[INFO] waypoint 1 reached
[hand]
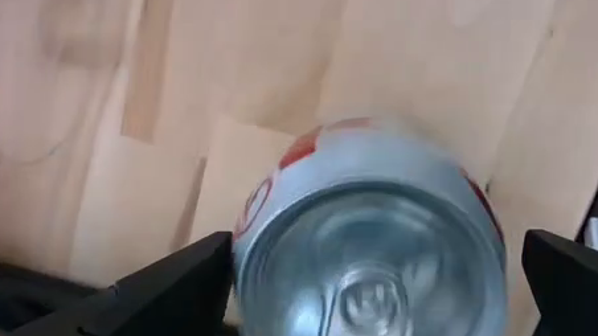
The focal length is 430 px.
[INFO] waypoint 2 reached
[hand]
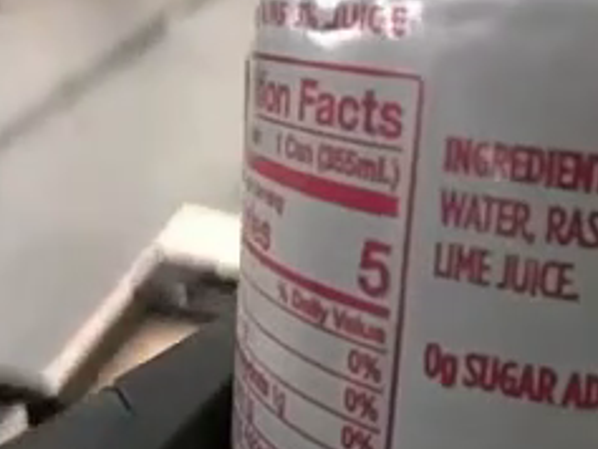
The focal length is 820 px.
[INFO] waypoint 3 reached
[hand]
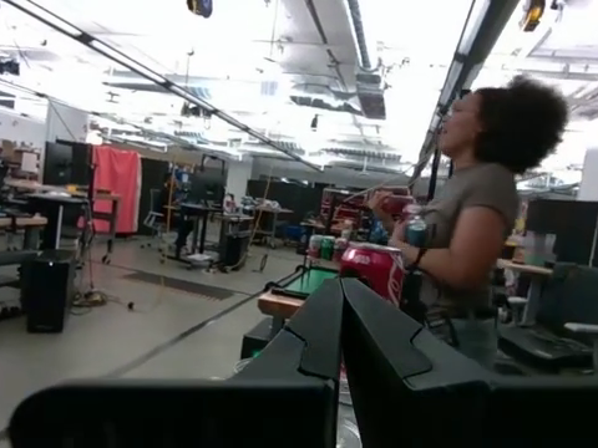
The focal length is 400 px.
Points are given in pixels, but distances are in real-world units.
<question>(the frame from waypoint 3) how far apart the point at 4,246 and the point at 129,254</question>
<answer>It comes to 2699 mm.</answer>
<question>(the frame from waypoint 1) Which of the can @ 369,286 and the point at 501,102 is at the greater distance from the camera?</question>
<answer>Probably the point at 501,102.</answer>
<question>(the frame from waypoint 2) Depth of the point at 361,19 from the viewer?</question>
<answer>Roughly 62 mm.</answer>
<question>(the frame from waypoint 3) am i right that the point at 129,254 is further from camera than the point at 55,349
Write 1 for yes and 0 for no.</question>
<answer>1</answer>
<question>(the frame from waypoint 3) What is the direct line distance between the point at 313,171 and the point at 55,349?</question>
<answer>Around 4233 mm.</answer>
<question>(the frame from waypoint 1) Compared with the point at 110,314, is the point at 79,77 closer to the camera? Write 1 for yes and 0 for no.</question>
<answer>0</answer>
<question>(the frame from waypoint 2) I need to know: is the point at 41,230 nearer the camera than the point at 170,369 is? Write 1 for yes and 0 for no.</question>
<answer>0</answer>
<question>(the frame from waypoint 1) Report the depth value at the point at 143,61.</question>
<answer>Somewhere near 200 mm.</answer>
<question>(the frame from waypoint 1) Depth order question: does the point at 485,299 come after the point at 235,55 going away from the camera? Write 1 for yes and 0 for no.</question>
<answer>0</answer>
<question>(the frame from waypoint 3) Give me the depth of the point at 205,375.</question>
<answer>It's about 2862 mm away.</answer>
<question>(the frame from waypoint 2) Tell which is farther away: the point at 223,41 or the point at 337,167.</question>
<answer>The point at 223,41 sits farther back.</answer>
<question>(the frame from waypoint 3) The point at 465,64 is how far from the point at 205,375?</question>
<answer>It's about 2741 mm.</answer>
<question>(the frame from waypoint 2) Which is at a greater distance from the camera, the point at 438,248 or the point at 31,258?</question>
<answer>The farther one is the point at 31,258.</answer>
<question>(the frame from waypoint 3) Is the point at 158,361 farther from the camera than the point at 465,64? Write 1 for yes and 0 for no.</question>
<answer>1</answer>
